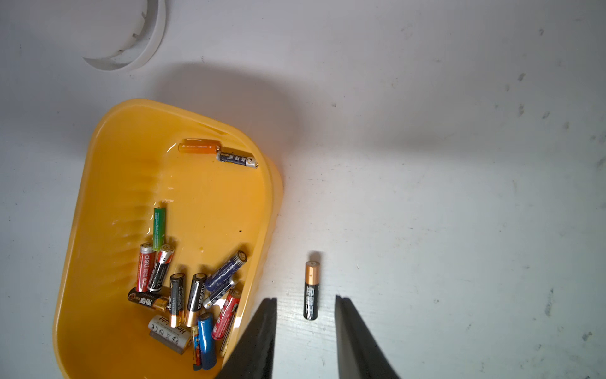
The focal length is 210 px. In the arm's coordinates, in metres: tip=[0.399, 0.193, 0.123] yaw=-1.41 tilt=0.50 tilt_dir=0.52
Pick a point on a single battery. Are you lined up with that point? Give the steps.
Single battery: pixel (311, 291)
Going straight down, the gripper lands at: (325, 245)
Offset right in the image ≈ -0.011 m
Offset up in the image ≈ -0.037 m
Image right, in the arm's axes = (cos(yaw), sin(yaw)) = (cos(-1.41), sin(-1.41)) = (0.160, -0.987)
Image up, in the arm's axes = (-sin(yaw), cos(yaw)) = (0.987, 0.160)
Move = offset right × image right + offset up × image up = -0.011 × (0.160, -0.987) + (-0.037) × (0.987, 0.160) = (-0.038, 0.005) m
Target = tip + move = (0.399, 0.193) + (-0.038, 0.005) = (0.361, 0.198) m
Length of the move = √((-0.038)² + 0.005²) = 0.038 m
Lined up (within 0.02 m)? 0.038 ≥ 0.02, so no
